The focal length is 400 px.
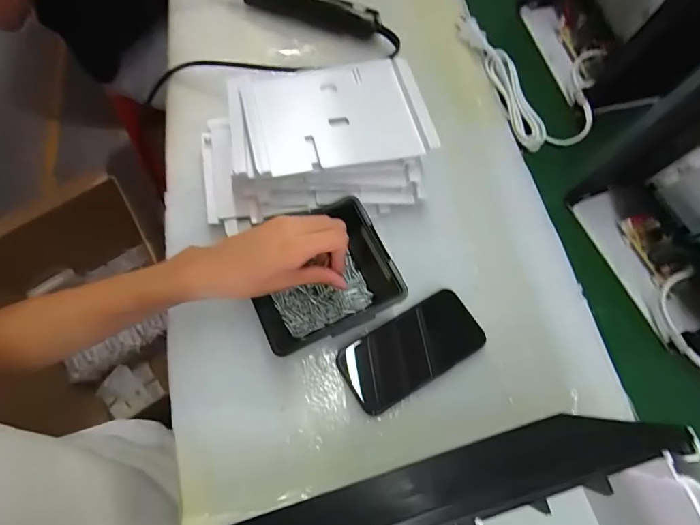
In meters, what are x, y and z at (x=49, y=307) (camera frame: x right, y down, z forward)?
(-0.279, 0.041, 0.343)

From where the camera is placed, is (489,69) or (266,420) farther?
(489,69)

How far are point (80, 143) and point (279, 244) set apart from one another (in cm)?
145.3

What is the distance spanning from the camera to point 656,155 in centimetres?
42.3

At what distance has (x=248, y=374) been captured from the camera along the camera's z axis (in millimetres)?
409

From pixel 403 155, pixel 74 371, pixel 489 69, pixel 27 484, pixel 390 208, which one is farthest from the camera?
pixel 74 371

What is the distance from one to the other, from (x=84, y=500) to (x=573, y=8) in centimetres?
85.3

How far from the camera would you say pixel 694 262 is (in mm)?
465

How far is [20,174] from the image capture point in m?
1.400

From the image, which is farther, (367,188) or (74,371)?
(74,371)

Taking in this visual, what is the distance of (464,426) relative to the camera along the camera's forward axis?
0.396 m

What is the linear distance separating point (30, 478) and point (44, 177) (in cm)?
152.1

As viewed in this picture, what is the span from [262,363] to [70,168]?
145.1 cm

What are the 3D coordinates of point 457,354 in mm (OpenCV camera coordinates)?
(108, 96, 424)

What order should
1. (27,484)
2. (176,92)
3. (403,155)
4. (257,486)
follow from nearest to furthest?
(27,484) → (257,486) → (403,155) → (176,92)

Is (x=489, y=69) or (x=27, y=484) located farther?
(x=489, y=69)

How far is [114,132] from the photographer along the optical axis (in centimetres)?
131.9

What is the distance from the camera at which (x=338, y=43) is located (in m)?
0.550

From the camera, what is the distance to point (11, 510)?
27.5 cm

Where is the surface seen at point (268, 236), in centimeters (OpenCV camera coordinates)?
(-7.2, -2.2, 33.7)

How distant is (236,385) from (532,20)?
67.5cm

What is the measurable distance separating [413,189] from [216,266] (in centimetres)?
23.9

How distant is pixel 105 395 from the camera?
1034 millimetres
